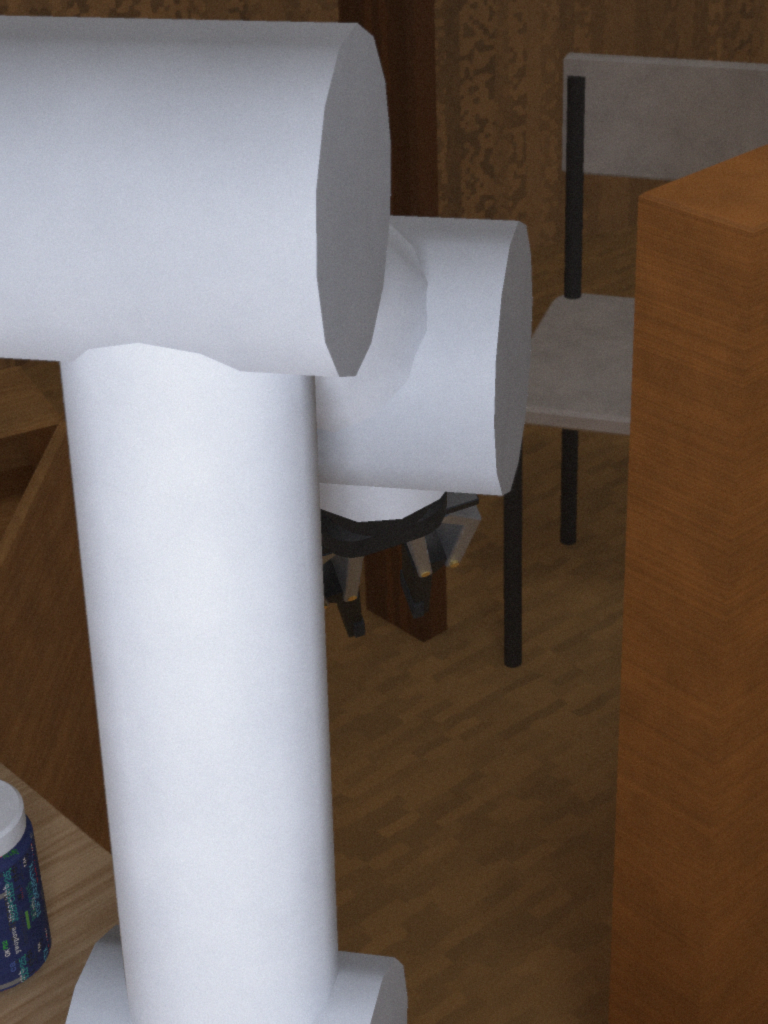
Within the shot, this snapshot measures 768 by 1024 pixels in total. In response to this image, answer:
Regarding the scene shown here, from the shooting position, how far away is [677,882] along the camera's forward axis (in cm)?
190.4

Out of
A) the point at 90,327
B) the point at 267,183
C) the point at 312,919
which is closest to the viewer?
the point at 267,183

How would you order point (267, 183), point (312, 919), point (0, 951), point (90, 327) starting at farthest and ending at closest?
point (0, 951)
point (312, 919)
point (90, 327)
point (267, 183)

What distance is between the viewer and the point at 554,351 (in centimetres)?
279.3

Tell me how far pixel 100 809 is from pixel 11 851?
1386 millimetres

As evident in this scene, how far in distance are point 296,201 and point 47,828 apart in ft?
2.248

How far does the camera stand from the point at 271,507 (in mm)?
579

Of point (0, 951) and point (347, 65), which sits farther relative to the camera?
point (0, 951)

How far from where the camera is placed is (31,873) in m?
0.972

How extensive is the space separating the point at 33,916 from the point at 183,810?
39.9cm

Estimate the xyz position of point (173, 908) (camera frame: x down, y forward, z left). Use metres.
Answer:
(0.137, 0.640, 0.073)

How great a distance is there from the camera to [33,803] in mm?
1129

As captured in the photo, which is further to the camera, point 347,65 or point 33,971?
point 33,971

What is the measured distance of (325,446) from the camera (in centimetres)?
68.5

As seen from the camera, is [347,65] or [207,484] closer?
[347,65]

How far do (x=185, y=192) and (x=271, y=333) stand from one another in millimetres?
47

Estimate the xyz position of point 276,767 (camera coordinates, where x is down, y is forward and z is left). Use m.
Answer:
(0.086, 0.619, 0.036)

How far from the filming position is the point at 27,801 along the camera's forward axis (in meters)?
1.130

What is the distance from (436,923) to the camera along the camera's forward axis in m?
2.391

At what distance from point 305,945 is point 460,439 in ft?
0.623

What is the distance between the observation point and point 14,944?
975mm

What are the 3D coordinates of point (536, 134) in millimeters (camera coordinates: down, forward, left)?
(-859, 4210, -347)

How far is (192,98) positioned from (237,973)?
308mm
